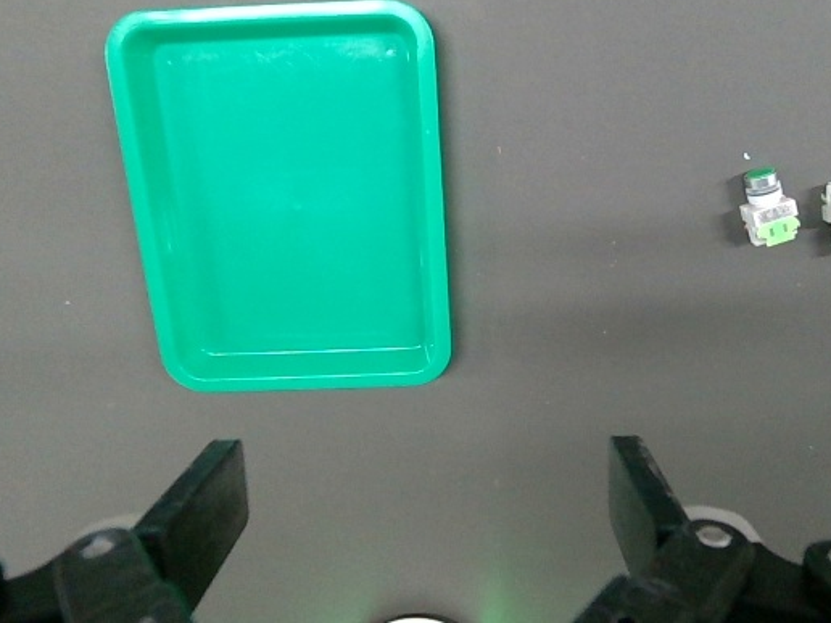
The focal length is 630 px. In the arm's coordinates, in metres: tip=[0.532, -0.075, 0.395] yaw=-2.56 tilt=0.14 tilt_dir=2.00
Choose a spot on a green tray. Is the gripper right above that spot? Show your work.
Green tray: at (279, 124)
Spot straight below the gripper: (466, 210)
Offset right in the picture ≈ -0.159 m
Offset up in the picture ≈ 0.078 m
Picture right, in the arm's axes = (cos(yaw), sin(yaw)) = (cos(-2.56), sin(-2.56)) = (-0.836, -0.549)
Picture up, in the arm's axes = (-sin(yaw), cos(yaw)) = (0.549, -0.836)
Move = offset right · picture right + offset up · picture up = -0.159 · (-0.836, -0.549) + 0.078 · (0.549, -0.836) = (0.176, 0.022) m
Target = tip + move = (0.532, -0.075) + (0.176, 0.022) = (0.708, -0.053) m
Length of the move = √(0.176² + 0.022²) = 0.177 m
Lined up (within 0.02 m)? 0.177 ≥ 0.02, so no
